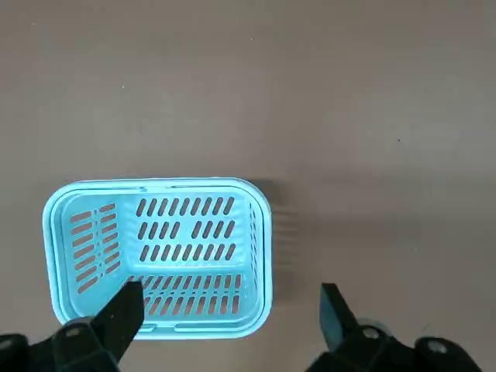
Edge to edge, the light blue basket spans 12.7 inches.
